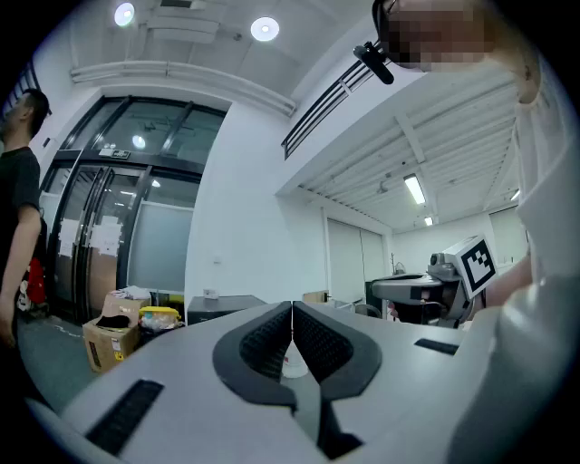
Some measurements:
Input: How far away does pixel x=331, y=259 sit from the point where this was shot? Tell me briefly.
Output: Pixel x=331, y=259 lies at roughly 3.01 m from the camera.
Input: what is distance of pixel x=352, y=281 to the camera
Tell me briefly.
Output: The range from the camera to pixel x=352, y=281 is 3.30 m.
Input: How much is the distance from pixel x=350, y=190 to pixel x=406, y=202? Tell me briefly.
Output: distance from pixel x=350, y=190 to pixel x=406, y=202 is roughly 1.79 m
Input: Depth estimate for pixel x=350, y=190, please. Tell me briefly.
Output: Seen from the camera, pixel x=350, y=190 lies at a depth of 2.69 m.
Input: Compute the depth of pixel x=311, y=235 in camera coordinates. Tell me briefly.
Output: Along the camera's viewing axis, pixel x=311, y=235 is 2.64 m out.
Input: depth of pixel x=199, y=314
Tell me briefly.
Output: Seen from the camera, pixel x=199, y=314 lies at a depth of 0.71 m.
